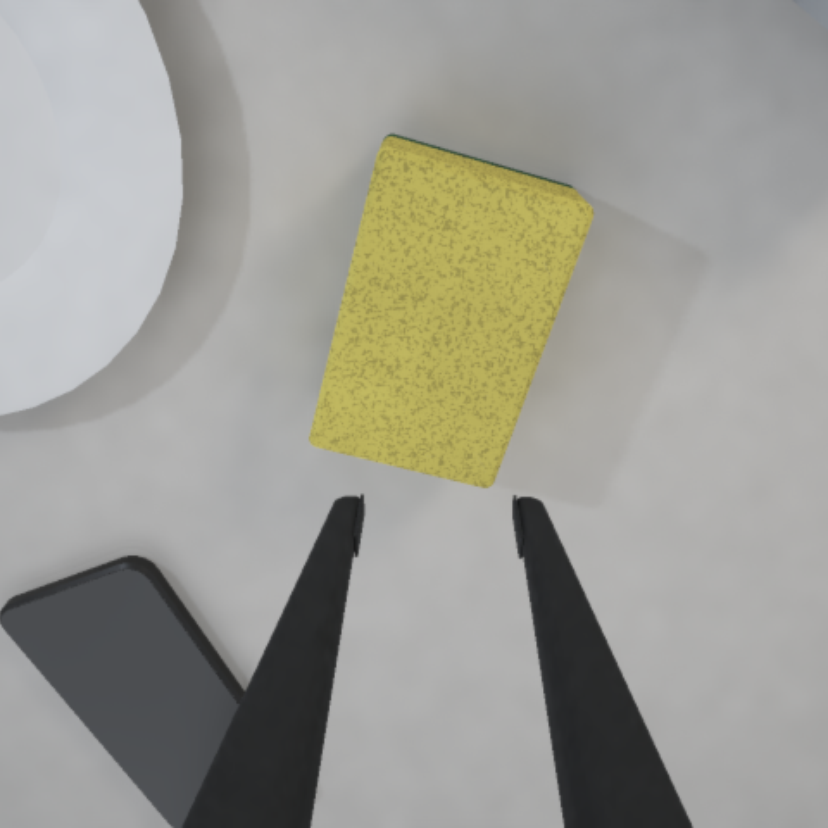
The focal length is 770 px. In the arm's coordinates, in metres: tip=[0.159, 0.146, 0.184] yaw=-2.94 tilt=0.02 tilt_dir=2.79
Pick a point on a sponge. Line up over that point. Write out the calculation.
Sponge: at (445, 311)
Spot straight below the gripper: (434, 335)
Error right in the image ≈ 0.004 m
Error up in the image ≈ 0.008 m
Image right, in the arm's axes = (cos(yaw), sin(yaw)) = (cos(-2.94), sin(-2.94)) = (-0.980, -0.200)
Image up, in the arm's axes = (-sin(yaw), cos(yaw)) = (0.200, -0.980)
Move = error right · image right + error up · image up = 0.004 · (-0.980, -0.200) + 0.008 · (0.200, -0.980) = (-0.002, -0.009) m
Goal = tip + move = (0.159, 0.146) + (-0.002, -0.009) = (0.157, 0.137) m
Distance to move = √((-0.002)² + (-0.009)²) = 0.009 m
Lined up already (within 0.02 m)? 0.009 < 0.02, so yes
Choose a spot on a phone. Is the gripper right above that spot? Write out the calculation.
Phone: at (131, 673)
Spot straight below the gripper: (434, 335)
Error right in the image ≈ -0.133 m
Error up in the image ≈ -0.168 m
Image right, in the arm's axes = (cos(yaw), sin(yaw)) = (cos(-2.94), sin(-2.94)) = (-0.980, -0.200)
Image up, in the arm's axes = (-sin(yaw), cos(yaw)) = (0.200, -0.980)
Move = error right · image right + error up · image up = -0.133 · (-0.980, -0.200) + (-0.168) · (0.200, -0.980) = (0.097, 0.191) m
Goal = tip + move = (0.159, 0.146) + (0.097, 0.191) = (0.256, 0.337) m
Distance to move = √(0.097² + 0.191²) = 0.214 m
Lined up (within 0.02 m)? 0.214 ≥ 0.02, so no
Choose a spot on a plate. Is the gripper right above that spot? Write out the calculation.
Plate: at (9, 199)
Spot straight below the gripper: (434, 335)
Error right in the image ≈ -0.139 m
Error up in the image ≈ 0.038 m
Image right, in the arm's axes = (cos(yaw), sin(yaw)) = (cos(-2.94), sin(-2.94)) = (-0.980, -0.200)
Image up, in the arm's axes = (-sin(yaw), cos(yaw)) = (0.200, -0.980)
Move = error right · image right + error up · image up = -0.139 · (-0.980, -0.200) + 0.038 · (0.200, -0.980) = (0.144, -0.009) m
Goal = tip + move = (0.159, 0.146) + (0.144, -0.009) = (0.303, 0.137) m
Distance to move = √(0.144² + (-0.009)²) = 0.144 m
Lined up (within 0.02 m)? 0.144 ≥ 0.02, so no
